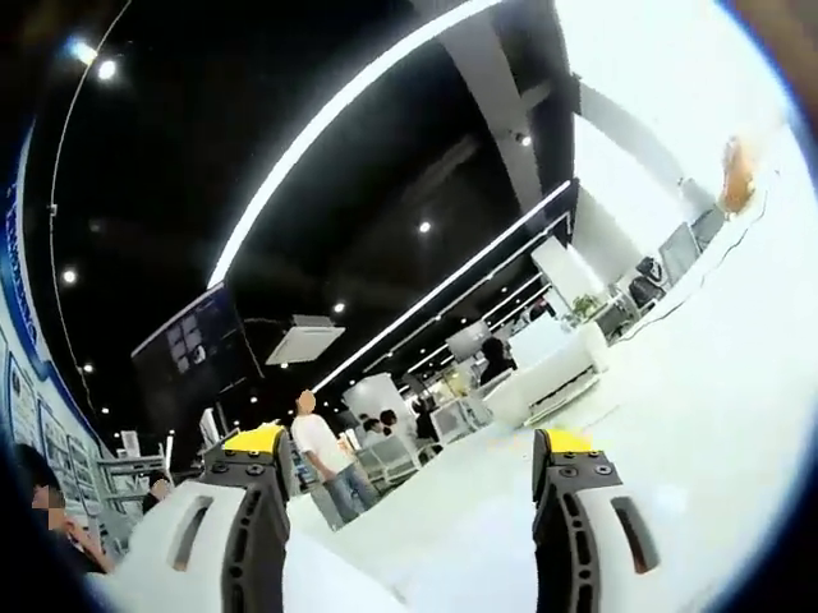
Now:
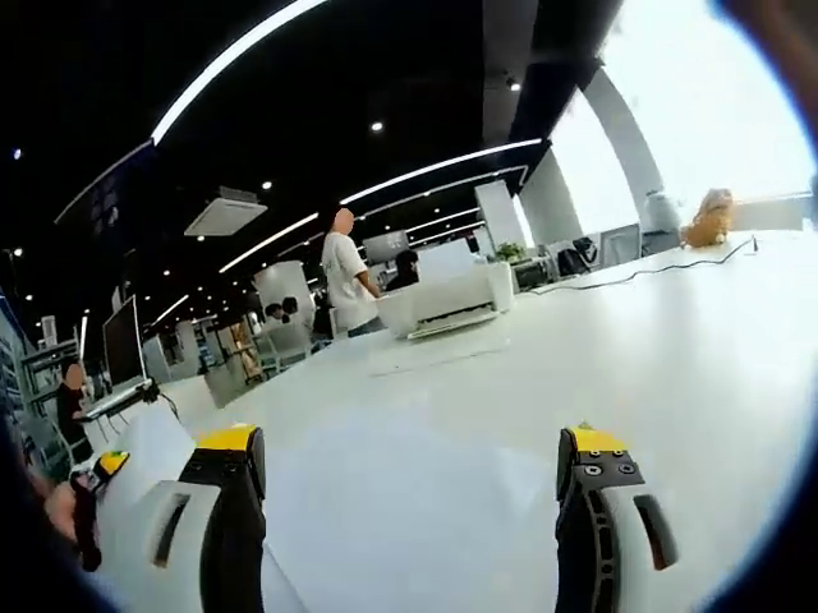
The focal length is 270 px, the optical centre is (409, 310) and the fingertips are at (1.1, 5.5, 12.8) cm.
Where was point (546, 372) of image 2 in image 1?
[661, 418]
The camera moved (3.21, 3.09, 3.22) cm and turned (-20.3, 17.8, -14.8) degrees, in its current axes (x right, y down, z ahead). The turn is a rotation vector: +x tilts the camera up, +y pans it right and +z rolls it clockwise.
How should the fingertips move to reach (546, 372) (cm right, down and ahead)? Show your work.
In image 1: (661, 418)
Lens distortion: too large to triangulate
Depth ≈ 32.0 cm
Right of the camera ≈ 18.2 cm
Down from the camera ≈ 8.3 cm
Offset = (right, down, depth) - fingertips = (18.2, 8.3, 32.0) - (1.1, 5.5, 12.8) = (17.1, 2.8, 19.2) cm
Would the fingertips close on that exact spot? no
